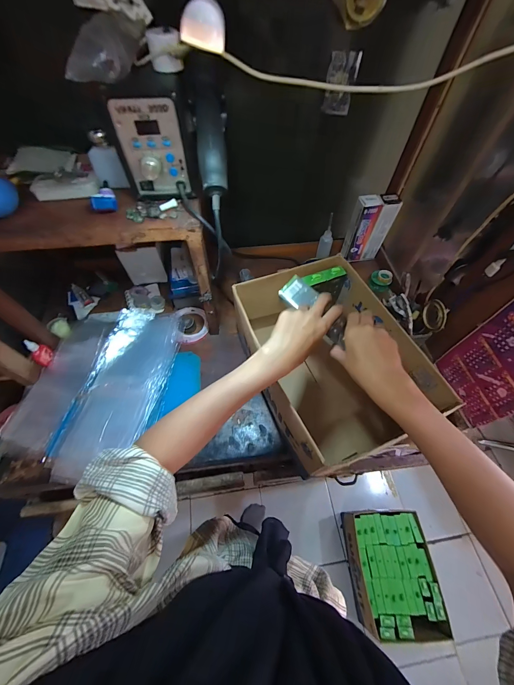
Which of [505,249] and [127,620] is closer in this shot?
[127,620]

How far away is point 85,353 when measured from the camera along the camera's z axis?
0.596 metres

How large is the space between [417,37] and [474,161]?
1.041 feet

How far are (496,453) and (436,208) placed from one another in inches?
47.34

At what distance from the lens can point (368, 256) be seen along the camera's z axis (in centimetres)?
77.1

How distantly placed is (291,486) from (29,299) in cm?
111.1

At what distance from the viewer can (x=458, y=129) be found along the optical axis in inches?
24.59

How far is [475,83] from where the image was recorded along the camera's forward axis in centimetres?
56.3

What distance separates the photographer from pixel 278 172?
75.4 centimetres

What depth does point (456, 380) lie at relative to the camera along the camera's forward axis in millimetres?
536

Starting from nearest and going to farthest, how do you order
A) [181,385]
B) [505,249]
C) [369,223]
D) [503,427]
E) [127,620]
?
1. [127,620]
2. [505,249]
3. [181,385]
4. [369,223]
5. [503,427]

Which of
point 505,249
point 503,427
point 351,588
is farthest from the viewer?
point 503,427

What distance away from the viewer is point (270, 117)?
2.204 ft

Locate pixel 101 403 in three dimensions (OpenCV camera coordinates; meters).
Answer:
(-0.314, 0.124, 0.551)

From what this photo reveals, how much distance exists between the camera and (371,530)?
0.958 metres

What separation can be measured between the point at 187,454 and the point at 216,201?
32.8cm

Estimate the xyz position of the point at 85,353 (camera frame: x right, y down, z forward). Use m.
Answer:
(-0.376, 0.024, 0.596)

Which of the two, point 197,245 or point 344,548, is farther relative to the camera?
point 344,548

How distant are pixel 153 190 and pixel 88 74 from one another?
13.9 centimetres

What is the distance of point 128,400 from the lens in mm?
556

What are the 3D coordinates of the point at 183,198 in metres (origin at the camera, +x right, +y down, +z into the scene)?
(-0.113, -0.220, 0.415)

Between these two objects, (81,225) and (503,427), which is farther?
(503,427)

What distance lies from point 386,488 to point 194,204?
1287 mm
